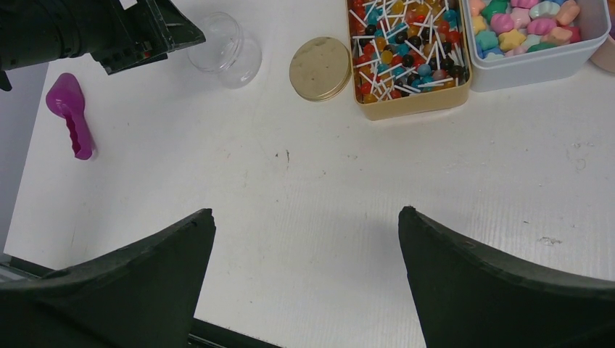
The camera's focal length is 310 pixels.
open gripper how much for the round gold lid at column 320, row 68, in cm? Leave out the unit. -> 8.4
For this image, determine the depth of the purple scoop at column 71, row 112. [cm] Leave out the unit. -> 56.7
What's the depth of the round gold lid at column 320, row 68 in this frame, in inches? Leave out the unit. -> 15.6
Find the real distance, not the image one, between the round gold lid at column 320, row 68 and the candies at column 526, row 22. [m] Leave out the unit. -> 0.220
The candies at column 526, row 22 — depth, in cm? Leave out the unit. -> 31.0
